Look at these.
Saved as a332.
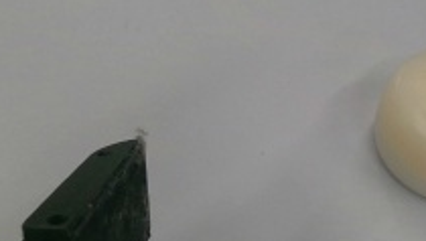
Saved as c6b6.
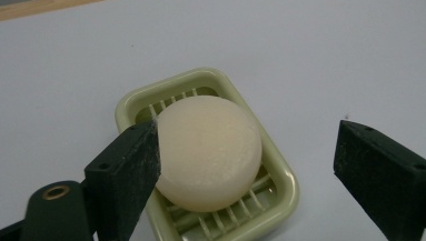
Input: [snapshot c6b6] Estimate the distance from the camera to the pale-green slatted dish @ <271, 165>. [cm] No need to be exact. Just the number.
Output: 15
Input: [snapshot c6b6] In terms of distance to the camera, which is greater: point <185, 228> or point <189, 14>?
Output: point <189, 14>
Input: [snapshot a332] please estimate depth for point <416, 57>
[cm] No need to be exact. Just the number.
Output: 18
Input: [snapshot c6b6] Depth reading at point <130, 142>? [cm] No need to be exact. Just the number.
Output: 8
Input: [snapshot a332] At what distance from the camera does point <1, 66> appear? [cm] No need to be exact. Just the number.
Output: 24
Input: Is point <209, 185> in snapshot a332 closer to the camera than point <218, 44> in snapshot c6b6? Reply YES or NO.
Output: YES
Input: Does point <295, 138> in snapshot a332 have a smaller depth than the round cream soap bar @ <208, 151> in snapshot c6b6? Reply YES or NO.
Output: NO
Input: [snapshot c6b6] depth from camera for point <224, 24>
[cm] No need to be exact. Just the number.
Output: 26
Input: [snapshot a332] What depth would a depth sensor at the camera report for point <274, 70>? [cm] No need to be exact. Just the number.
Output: 23
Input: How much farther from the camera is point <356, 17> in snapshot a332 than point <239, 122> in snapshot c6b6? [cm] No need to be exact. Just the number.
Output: 11
